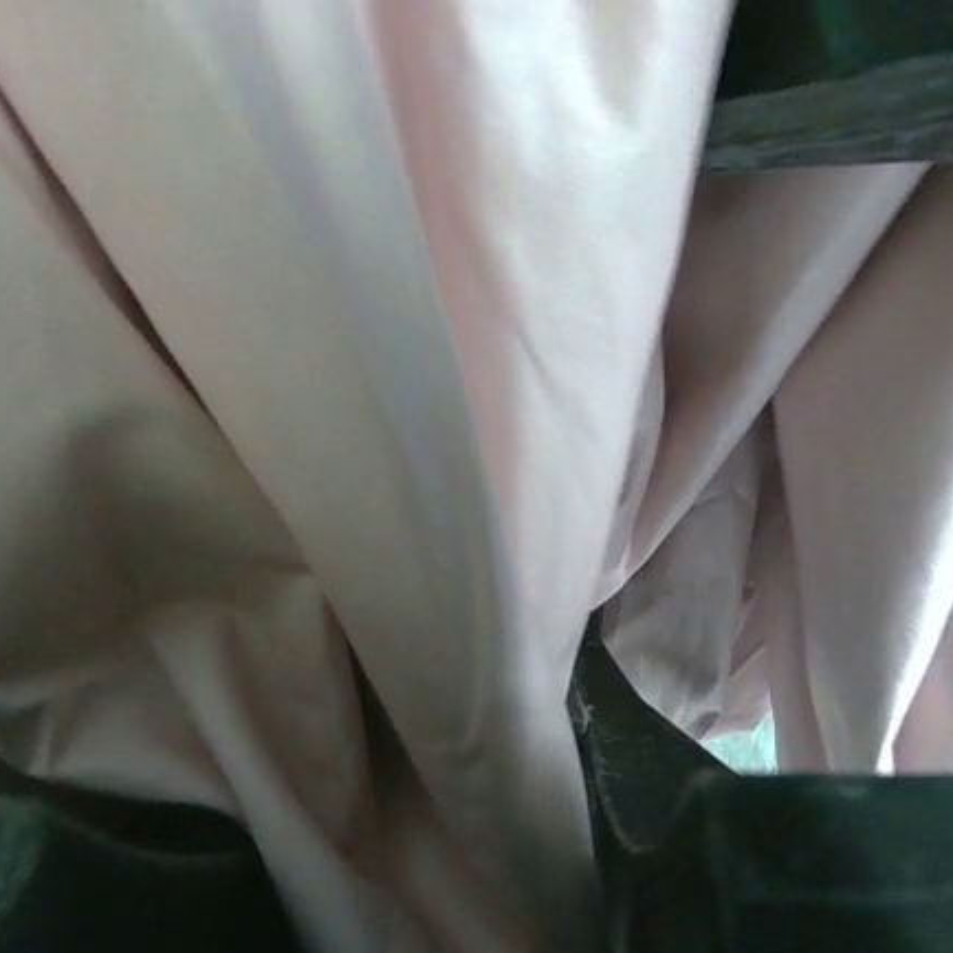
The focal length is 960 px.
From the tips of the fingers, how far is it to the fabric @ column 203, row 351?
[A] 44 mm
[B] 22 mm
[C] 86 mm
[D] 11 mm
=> C
